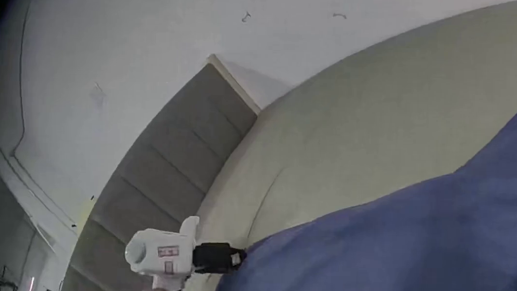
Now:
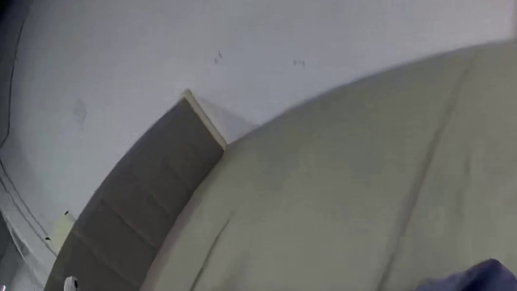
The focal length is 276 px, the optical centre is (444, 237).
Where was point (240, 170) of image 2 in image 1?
[280, 132]
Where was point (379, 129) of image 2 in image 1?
[455, 77]
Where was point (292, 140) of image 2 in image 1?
[341, 95]
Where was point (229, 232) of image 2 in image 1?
[274, 201]
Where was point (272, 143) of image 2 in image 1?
[316, 101]
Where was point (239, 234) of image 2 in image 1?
[288, 202]
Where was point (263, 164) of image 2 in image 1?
[309, 122]
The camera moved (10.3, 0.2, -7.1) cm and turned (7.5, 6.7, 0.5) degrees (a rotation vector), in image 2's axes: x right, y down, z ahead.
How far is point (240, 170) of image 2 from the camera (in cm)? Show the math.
Match in image 1: (280, 132)
Lens distortion: too large to triangulate
Depth ≈ 71.1 cm
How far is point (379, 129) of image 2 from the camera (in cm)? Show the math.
Match in image 1: (455, 77)
Lens distortion: too large to triangulate
Depth ≈ 55.5 cm
